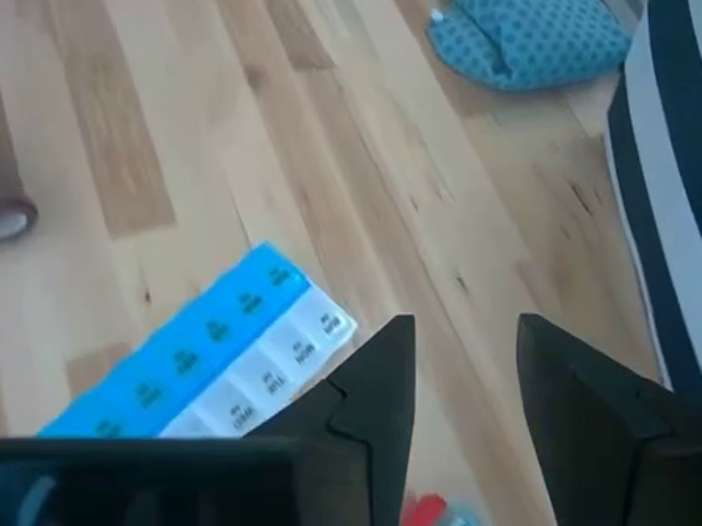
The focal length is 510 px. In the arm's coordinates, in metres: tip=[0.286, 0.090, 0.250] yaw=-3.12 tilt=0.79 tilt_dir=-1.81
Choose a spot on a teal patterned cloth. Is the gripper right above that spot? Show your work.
Teal patterned cloth: pixel (526, 36)
Where the gripper would land: (333, 420)
Error right in the picture ~ 0.149 m
Error up in the picture ~ 0.341 m
Picture right, in the arm's axes = (cos(yaw), sin(yaw)) = (cos(-3.12), sin(-3.12)) = (-1.000, -0.022)
Picture up, in the arm's axes = (-sin(yaw), cos(yaw)) = (0.022, -1.000)
Move = error right * picture right + error up * picture up = 0.149 * (-1.000, -0.022) + 0.341 * (0.022, -1.000) = (-0.141, -0.344) m
New position = tip + move = (0.286, 0.090) + (-0.141, -0.344) = (0.145, -0.254) m
Distance to move = sqrt((-0.141)**2 + (-0.344)**2) = 0.372 m
Lined up (within 0.02 m)? 0.372 >= 0.02, so no
